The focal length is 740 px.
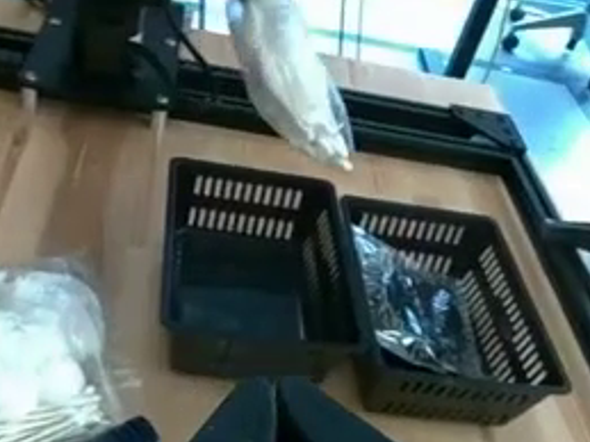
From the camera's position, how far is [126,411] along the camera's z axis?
1.260 ft

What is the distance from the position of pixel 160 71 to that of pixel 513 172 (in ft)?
1.037

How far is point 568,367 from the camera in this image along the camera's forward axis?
0.508 metres

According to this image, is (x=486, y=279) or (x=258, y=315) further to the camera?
(x=486, y=279)

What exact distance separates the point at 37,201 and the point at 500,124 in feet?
1.434

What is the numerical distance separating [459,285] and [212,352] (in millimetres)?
201

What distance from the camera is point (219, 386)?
0.415 metres

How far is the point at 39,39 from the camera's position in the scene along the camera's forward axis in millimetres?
624

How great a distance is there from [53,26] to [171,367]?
370 millimetres

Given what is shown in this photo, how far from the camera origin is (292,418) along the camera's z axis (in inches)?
3.44

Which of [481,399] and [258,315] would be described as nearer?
[481,399]

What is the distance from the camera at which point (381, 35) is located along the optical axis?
10.267 feet

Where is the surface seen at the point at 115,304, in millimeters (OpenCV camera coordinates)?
(-111, 51, 445)

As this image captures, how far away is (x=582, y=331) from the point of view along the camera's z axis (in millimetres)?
533

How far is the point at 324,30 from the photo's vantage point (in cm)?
304.0

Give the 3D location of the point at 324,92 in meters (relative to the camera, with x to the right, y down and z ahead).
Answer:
(0.011, -0.053, 0.318)

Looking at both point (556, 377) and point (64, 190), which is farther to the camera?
point (64, 190)
